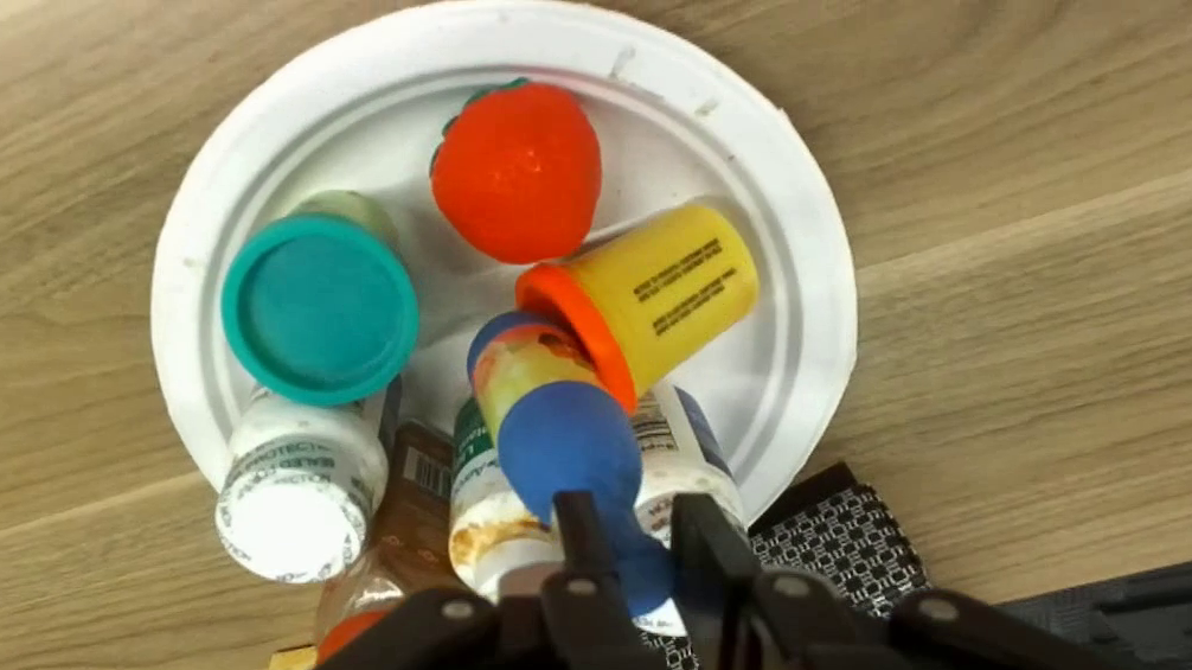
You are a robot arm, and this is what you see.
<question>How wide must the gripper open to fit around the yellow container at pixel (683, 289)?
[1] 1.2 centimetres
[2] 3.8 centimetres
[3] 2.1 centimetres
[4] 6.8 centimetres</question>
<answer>[2] 3.8 centimetres</answer>
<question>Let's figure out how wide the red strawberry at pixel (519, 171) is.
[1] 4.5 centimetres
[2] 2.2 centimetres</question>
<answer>[1] 4.5 centimetres</answer>
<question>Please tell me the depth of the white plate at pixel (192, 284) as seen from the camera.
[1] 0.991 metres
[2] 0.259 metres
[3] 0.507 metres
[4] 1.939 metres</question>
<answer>[2] 0.259 metres</answer>
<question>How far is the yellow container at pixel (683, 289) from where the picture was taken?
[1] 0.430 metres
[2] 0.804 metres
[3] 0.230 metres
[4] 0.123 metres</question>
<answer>[3] 0.230 metres</answer>
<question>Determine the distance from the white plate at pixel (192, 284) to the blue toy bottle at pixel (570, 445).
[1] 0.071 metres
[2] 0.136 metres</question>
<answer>[2] 0.136 metres</answer>
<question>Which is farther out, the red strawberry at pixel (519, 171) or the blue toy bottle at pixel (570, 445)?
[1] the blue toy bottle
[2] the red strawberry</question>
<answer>[2] the red strawberry</answer>
